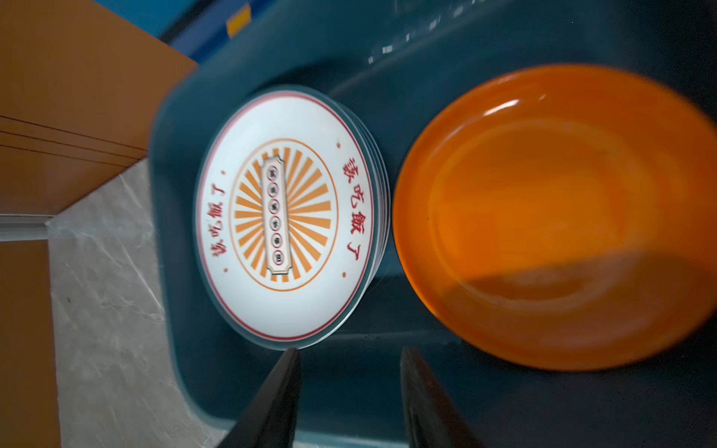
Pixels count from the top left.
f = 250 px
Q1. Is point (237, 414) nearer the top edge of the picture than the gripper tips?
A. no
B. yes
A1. A.

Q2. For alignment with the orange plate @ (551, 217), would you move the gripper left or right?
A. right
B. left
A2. A.

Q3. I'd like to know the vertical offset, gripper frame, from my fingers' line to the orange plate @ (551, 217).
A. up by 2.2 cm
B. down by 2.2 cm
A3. A.

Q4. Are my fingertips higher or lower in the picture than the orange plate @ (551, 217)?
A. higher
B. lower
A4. B.

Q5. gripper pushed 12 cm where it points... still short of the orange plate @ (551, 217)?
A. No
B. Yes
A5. A.

